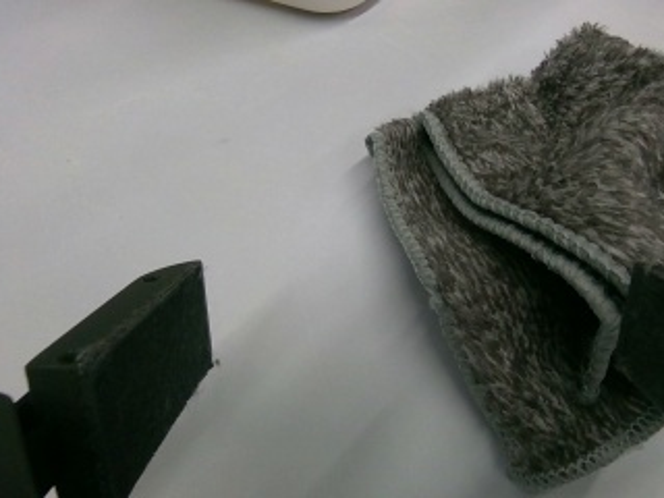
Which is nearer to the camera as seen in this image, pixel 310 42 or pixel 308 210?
pixel 308 210

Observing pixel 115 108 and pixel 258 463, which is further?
pixel 115 108

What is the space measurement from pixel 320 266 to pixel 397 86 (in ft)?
0.372

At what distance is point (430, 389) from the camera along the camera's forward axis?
139 mm

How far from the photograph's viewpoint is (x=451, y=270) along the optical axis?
137mm

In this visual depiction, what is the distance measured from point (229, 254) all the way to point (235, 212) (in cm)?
2.1

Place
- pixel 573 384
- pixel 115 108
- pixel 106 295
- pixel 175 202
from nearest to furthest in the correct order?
1. pixel 573 384
2. pixel 106 295
3. pixel 175 202
4. pixel 115 108

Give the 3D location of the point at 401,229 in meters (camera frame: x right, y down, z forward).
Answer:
(0.024, -0.007, 0.155)

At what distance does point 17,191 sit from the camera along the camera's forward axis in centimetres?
21.2

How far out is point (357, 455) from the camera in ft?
0.430

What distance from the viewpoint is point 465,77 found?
22.7 centimetres

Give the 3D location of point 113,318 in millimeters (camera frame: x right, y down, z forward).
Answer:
(-34, 11, 74)

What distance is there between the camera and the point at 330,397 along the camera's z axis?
0.142 metres

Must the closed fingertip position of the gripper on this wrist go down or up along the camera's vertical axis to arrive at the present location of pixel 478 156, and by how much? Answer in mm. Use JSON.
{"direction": "up", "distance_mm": 39}

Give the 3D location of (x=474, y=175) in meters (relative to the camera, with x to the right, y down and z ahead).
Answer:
(0.047, -0.024, 0.144)

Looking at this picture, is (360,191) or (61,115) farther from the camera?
(61,115)

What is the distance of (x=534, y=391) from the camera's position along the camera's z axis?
0.118 metres

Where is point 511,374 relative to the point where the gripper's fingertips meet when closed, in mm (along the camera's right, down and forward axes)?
(30, 28, 10)

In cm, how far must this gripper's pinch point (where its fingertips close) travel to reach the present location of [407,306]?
4.7

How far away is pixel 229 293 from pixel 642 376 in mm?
131

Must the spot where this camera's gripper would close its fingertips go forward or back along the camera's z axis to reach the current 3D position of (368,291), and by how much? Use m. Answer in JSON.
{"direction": "forward", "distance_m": 0.050}

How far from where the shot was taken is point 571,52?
0.575 feet

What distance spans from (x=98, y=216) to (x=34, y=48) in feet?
0.507

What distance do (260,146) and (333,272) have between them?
0.258 ft

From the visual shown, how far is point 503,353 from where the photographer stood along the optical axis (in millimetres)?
124

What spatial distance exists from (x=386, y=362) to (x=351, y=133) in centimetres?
11.2

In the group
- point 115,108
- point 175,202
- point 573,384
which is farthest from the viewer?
point 115,108
